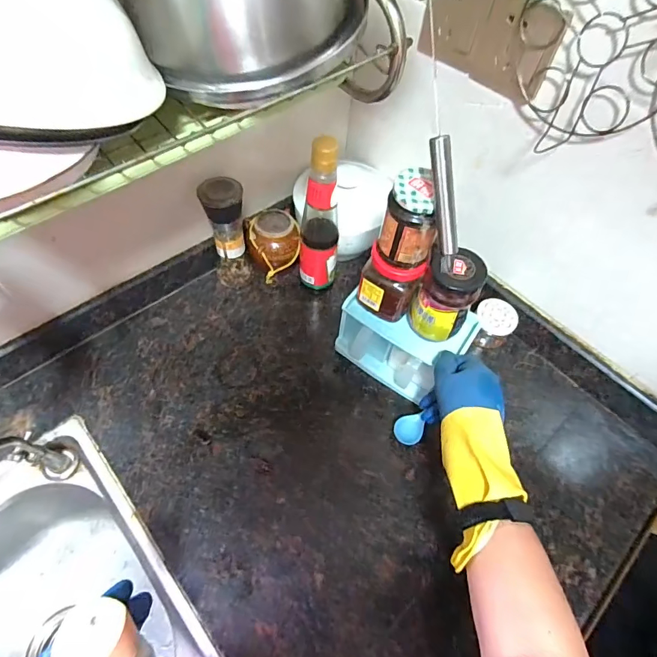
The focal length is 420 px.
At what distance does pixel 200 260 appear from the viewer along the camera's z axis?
69.3cm

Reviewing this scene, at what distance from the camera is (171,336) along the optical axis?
2.129ft

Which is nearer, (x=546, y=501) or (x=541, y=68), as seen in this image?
(x=541, y=68)

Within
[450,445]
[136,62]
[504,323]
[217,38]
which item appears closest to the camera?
[136,62]

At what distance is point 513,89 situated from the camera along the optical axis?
0.489 m

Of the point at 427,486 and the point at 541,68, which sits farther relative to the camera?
the point at 427,486

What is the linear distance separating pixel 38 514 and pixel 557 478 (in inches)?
29.69

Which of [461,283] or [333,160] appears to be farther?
[333,160]

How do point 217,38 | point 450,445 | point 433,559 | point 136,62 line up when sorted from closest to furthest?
point 136,62 → point 217,38 → point 450,445 → point 433,559

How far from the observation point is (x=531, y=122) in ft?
1.646

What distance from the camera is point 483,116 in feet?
1.812

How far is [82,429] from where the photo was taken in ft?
1.871

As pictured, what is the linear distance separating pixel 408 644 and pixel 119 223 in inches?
25.16

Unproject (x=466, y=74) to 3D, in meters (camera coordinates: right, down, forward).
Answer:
(0.177, -0.326, 0.535)

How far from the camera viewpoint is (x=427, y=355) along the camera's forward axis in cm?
56.4

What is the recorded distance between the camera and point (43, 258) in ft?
1.768

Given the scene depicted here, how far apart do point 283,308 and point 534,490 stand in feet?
1.479

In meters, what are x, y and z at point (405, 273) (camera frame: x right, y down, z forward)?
(0.092, -0.065, 0.496)

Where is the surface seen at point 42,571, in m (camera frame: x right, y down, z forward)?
(-0.424, 0.360, 0.619)

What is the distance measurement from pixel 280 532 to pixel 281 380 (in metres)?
0.206

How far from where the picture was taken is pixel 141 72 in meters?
0.263

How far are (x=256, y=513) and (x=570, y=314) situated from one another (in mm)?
525

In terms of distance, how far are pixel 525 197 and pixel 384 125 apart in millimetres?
260
